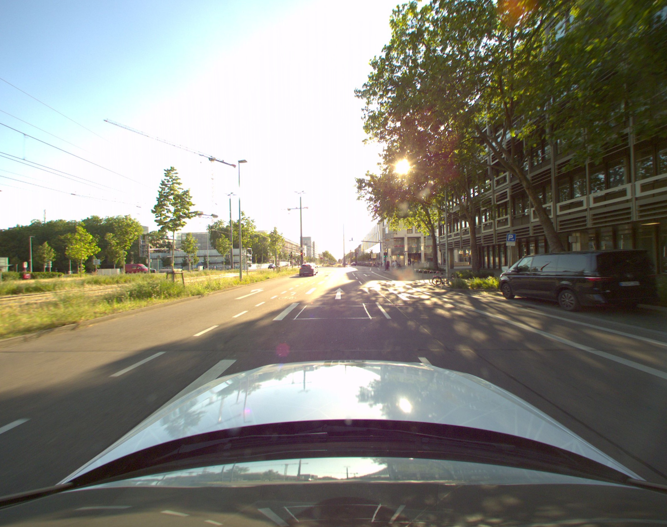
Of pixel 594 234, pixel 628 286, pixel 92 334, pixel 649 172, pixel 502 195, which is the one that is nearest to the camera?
pixel 92 334

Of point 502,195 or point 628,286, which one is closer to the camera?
point 628,286

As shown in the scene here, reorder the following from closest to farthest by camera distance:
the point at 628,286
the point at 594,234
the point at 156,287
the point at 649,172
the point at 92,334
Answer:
1. the point at 92,334
2. the point at 628,286
3. the point at 156,287
4. the point at 649,172
5. the point at 594,234

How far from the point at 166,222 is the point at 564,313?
16.1 meters

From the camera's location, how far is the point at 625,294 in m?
7.11

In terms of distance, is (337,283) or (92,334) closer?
(92,334)

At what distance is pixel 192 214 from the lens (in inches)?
502

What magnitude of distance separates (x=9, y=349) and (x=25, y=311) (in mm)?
4599

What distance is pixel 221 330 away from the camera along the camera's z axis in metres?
6.25

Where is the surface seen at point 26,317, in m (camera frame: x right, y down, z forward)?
(-8.38, 1.47, 7.41)

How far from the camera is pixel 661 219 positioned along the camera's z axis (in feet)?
43.2

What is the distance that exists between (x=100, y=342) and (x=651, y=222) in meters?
24.6

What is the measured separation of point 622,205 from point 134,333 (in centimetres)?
2256

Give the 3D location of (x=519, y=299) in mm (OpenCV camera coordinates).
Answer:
(7856, 1500, 10796)

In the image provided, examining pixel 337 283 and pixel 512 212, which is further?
pixel 512 212

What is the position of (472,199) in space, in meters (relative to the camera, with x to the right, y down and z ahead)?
(13.01, -5.91, 23.89)

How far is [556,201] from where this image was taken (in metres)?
18.4

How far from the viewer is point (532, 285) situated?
954 centimetres

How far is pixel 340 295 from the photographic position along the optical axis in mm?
12647

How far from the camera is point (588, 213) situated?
16.1 m

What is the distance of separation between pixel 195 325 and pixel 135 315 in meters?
2.78

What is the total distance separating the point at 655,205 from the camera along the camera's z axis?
12489 millimetres

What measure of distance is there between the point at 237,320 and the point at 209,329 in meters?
1.04
